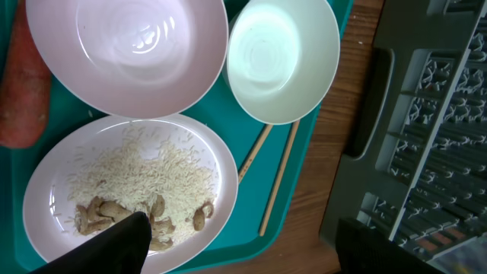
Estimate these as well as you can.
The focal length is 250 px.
As seen in the frame, on which horizontal side of the fingertips is the white bowl seen at <132, 52>?
Answer: left
Does moving the gripper forward 7 centimeters result in the fingertips passing the teal tray seen at <237, 244>?
Answer: no
If the teal tray seen at <237, 244> stays put, which way does the white bowl seen at <132, 52> go to reach it, right or left?
Answer: right
On screen, must the white bowl seen at <132, 52> move down or up to reach the teal tray seen at <237, 244>?
Answer: down
The white bowl seen at <132, 52> is the goal; which way does the teal tray seen at <237, 244> move relative to the camera: farther or closer?
Answer: closer
